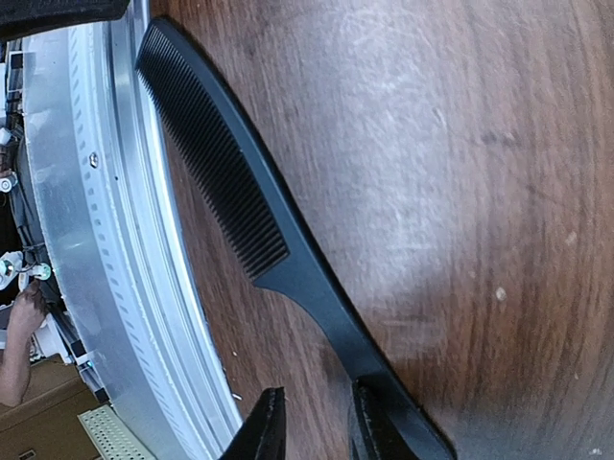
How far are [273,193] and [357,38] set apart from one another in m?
0.047

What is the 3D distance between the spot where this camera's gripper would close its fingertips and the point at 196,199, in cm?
8.4

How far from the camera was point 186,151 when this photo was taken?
11.2 cm

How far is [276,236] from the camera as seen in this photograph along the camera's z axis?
0.312 ft

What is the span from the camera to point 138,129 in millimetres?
132

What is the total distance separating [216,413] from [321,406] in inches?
3.87

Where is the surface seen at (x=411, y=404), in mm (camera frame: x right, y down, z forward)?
(29, 52, 83)

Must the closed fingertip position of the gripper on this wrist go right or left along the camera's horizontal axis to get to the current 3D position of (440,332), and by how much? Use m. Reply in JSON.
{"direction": "right", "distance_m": 0.030}

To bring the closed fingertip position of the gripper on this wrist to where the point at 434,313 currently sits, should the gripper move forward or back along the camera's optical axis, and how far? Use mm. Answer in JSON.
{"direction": "back", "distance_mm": 18}

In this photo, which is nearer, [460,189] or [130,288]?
[460,189]

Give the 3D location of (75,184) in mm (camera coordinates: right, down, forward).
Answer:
(-194, -36, 217)

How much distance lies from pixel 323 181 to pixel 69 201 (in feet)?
0.924

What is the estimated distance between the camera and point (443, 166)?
0.064 metres

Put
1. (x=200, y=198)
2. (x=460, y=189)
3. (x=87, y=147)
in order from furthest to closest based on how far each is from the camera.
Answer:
(x=87, y=147) → (x=200, y=198) → (x=460, y=189)

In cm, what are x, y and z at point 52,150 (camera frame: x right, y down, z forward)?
(-27.4, -8.2, 26.2)

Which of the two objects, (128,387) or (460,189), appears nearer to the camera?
(460,189)

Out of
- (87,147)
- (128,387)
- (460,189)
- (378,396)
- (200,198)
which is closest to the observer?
(460,189)

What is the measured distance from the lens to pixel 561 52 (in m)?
0.042

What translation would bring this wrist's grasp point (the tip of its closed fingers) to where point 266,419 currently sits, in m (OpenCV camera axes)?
(-0.013, -0.006, -0.020)

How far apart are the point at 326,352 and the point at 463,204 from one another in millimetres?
63

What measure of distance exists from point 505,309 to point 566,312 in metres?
0.015

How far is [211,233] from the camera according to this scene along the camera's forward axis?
0.385 ft

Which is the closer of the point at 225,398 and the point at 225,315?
the point at 225,315

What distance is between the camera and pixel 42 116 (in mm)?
276

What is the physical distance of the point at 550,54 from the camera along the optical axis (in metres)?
0.044

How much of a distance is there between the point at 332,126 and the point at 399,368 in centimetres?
6.8

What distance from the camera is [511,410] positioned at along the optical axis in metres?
0.066
